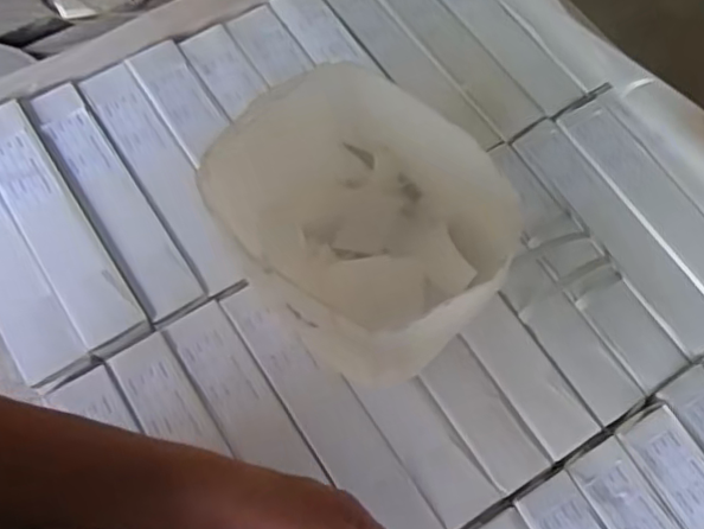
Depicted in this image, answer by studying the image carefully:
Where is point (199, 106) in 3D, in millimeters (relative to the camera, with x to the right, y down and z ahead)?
(-169, -179, 856)

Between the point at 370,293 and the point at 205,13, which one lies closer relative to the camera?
the point at 370,293

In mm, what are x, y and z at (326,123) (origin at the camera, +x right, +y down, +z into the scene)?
(-21, -131, 683)

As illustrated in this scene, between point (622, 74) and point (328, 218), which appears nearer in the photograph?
point (328, 218)

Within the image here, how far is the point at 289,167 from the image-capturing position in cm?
70.5

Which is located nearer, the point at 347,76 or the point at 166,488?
the point at 166,488

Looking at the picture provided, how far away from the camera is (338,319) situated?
529 mm

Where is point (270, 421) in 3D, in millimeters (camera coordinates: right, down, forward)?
(-74, 149, 672)

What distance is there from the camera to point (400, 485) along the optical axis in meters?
0.64

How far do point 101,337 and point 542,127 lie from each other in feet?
1.70

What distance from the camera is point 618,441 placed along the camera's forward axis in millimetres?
625

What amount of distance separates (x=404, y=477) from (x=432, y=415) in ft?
0.20

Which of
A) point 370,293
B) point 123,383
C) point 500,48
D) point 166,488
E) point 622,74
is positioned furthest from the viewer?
point 500,48

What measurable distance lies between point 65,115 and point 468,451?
0.58 m

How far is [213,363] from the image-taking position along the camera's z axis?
702 mm

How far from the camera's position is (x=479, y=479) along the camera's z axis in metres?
0.62

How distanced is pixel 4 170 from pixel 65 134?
0.07m

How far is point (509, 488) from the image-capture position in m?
0.62

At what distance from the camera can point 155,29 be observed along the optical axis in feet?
3.00

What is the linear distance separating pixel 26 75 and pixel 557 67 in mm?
624

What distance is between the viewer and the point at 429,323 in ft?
1.70

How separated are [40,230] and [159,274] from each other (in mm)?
130

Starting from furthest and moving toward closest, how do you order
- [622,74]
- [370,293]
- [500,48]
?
[500,48] → [622,74] → [370,293]
